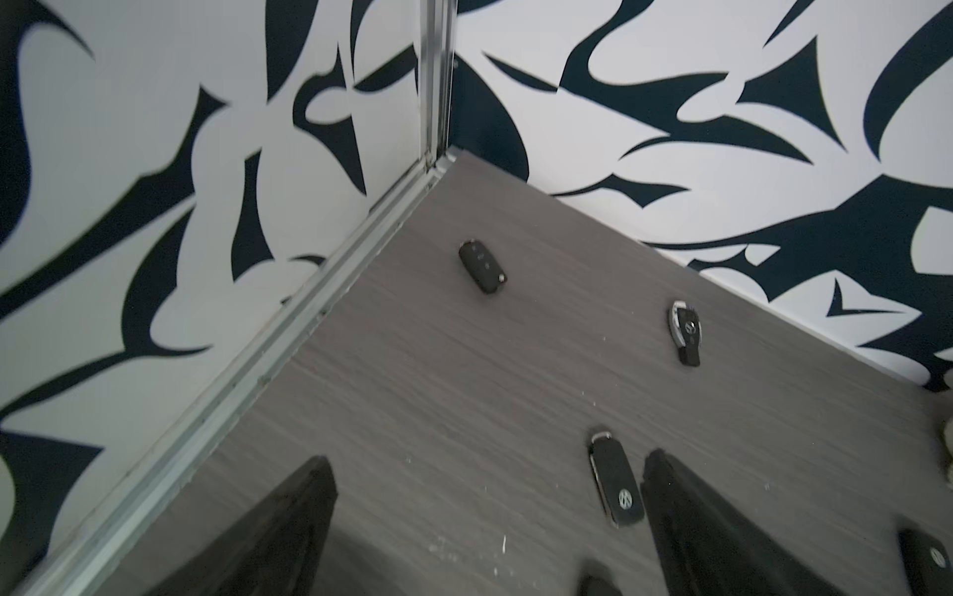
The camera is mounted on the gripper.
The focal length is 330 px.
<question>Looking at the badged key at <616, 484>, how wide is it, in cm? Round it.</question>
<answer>4 cm</answer>
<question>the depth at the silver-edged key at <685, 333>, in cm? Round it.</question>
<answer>40 cm</answer>
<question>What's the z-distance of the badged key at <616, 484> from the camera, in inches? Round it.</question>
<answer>12 in</answer>
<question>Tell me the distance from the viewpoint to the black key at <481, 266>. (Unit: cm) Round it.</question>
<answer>39 cm</answer>
